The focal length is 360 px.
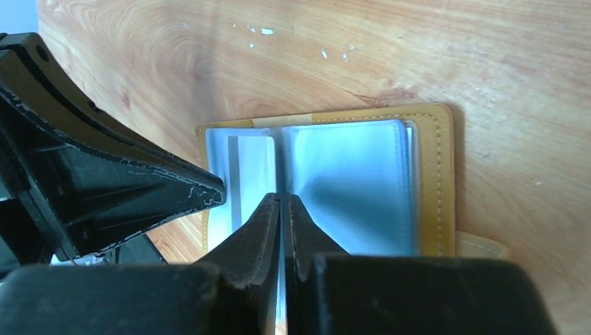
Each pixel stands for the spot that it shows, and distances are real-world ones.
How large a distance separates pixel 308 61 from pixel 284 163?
4.7cm

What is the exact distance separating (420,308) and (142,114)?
0.979ft

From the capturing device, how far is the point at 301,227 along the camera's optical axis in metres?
0.104

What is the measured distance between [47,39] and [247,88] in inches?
18.41

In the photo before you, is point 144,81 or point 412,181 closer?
point 412,181

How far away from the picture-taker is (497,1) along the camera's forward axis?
0.332 ft

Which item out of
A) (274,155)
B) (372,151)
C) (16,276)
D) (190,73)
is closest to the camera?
(16,276)

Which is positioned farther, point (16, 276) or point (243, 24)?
point (243, 24)

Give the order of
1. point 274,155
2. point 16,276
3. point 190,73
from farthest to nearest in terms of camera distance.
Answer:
1. point 190,73
2. point 274,155
3. point 16,276

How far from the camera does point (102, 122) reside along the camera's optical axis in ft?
0.548

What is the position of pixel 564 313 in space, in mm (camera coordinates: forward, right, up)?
(104, 76, -41)

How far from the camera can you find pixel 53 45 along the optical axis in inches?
18.55

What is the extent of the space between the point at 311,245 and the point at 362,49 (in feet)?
0.264

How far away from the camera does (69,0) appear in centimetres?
38.4

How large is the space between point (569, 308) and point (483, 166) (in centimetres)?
4.5

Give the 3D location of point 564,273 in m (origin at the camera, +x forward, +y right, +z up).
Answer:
(0.102, 0.075, -0.030)

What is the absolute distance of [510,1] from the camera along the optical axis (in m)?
0.099

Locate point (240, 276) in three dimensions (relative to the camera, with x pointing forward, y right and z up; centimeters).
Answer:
(6.9, -1.1, -2.1)

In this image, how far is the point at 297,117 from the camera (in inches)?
6.37

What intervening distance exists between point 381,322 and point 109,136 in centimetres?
17.1

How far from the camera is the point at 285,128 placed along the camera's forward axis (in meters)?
0.164

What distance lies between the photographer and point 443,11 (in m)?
0.112

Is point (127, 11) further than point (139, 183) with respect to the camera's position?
Yes
